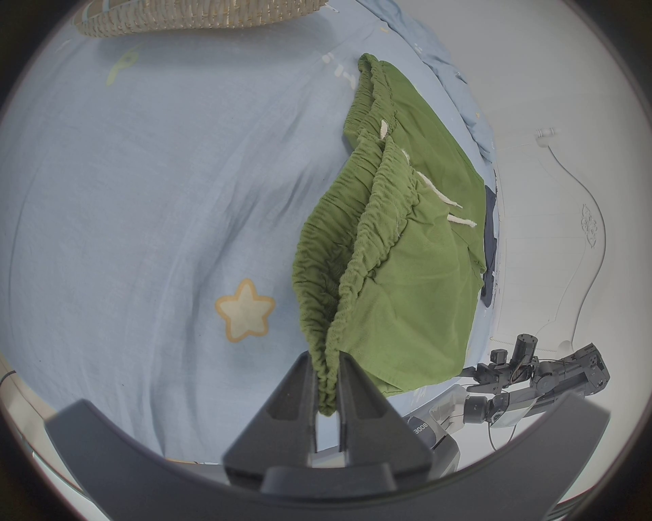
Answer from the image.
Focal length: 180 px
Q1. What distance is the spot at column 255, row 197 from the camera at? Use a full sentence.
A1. Judging by eye, the spot at column 255, row 197 is 9.8 centimetres from the camera.

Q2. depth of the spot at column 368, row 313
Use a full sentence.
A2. From the viewpoint of this photo, the spot at column 368, row 313 is 11.8 centimetres away.

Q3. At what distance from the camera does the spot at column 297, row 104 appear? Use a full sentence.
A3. The distance from the camera to the spot at column 297, row 104 comes out to 10.8 centimetres.

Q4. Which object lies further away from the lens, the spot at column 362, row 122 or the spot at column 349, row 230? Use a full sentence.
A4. When the spot at column 362, row 122 and the spot at column 349, row 230 are compared by camera distance, the farther is the spot at column 362, row 122.

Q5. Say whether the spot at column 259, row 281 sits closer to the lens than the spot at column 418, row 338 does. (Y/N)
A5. Y.

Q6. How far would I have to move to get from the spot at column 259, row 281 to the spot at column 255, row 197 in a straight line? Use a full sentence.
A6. A string stretched from the spot at column 259, row 281 to the spot at column 255, row 197 would measure 5.0 centimetres.

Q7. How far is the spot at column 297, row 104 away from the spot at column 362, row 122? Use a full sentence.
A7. Measured point to point, the spot at column 297, row 104 and the spot at column 362, row 122 are 5.5 centimetres apart.

